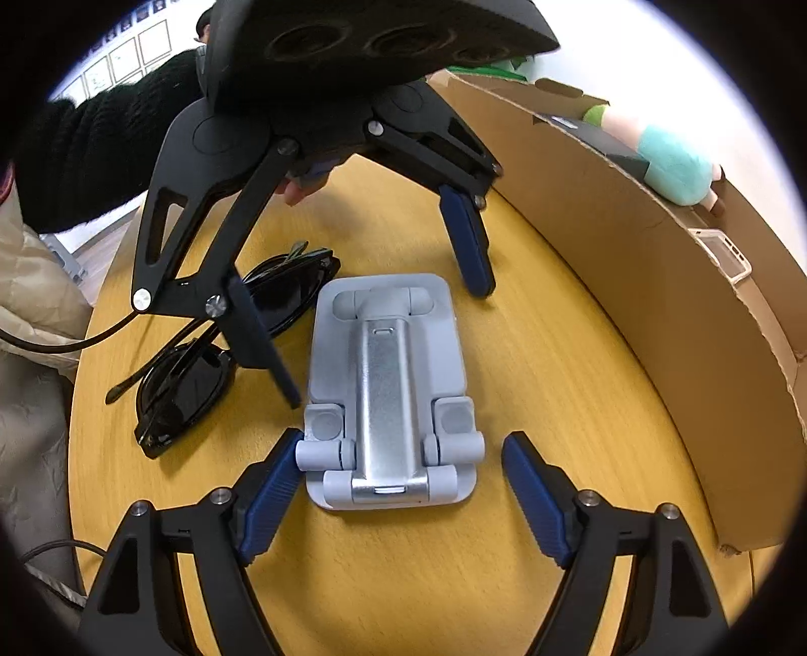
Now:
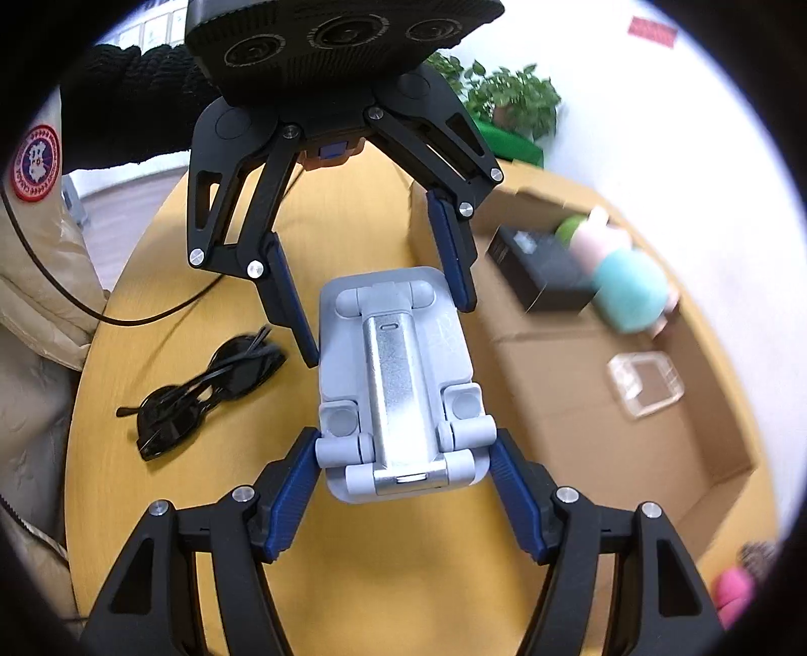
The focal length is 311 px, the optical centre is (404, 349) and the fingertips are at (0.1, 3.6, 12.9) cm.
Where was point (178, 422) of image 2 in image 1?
[166, 415]
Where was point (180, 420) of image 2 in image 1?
[168, 413]
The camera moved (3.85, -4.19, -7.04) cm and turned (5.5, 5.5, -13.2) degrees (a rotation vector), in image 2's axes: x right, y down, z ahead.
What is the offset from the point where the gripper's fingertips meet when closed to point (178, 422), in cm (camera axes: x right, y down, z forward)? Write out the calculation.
Match in image 1: (166, 415)
Lens distortion: too large to triangulate
Depth by eye ≈ 17.2 cm
Right of the camera ≈ -15.9 cm
Down from the camera ≈ 5.1 cm
From the fingertips = (right, down, depth) − fingertips = (-15.9, 5.1, 17.2) − (0.1, 3.6, 12.9) = (-16.0, 1.5, 4.3) cm
Is that point where the fingertips would close? no
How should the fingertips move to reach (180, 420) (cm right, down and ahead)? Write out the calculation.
Match in image 1: (168, 413)
Lens distortion: too large to triangulate
Depth by eye ≈ 17.3 cm
Right of the camera ≈ -15.8 cm
Down from the camera ≈ 5.0 cm
From the fingertips = (right, down, depth) − fingertips = (-15.8, 5.0, 17.3) − (0.1, 3.6, 12.9) = (-15.9, 1.4, 4.4) cm
Is that point where the fingertips would close? no
